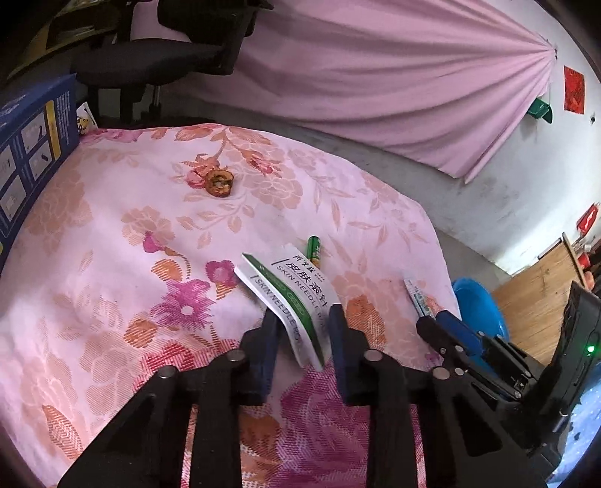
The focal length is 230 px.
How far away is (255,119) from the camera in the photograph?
0.906 meters

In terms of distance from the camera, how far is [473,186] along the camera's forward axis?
107.3 centimetres

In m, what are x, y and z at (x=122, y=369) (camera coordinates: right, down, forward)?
(-0.075, 0.048, 0.066)

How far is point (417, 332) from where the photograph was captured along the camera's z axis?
0.160 metres

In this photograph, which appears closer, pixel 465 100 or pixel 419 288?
pixel 419 288

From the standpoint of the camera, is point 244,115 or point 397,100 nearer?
point 397,100

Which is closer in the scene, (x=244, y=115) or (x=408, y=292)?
(x=408, y=292)

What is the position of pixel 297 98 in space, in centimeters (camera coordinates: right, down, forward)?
(-1.5, -61.5, 77.0)

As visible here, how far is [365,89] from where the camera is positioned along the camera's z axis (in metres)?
0.717

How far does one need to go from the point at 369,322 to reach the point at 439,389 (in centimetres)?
9.6

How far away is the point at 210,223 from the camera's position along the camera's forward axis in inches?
5.41

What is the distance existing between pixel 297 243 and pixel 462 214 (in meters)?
1.551

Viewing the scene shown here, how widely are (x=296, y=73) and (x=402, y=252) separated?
832 millimetres

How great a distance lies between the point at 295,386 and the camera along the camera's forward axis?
0.102m

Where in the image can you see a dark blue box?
(30,150)

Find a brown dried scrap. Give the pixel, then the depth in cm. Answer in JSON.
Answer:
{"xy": [219, 183], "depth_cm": 16.4}

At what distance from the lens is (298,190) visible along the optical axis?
7.97 inches

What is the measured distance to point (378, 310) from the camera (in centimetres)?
15.8

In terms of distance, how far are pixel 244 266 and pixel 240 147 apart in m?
0.143
